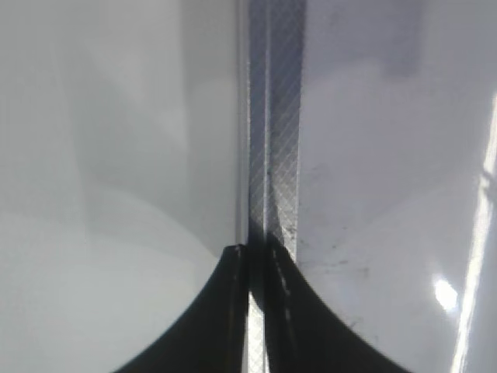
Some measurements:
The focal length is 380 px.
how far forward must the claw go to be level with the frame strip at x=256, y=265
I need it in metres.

0.010

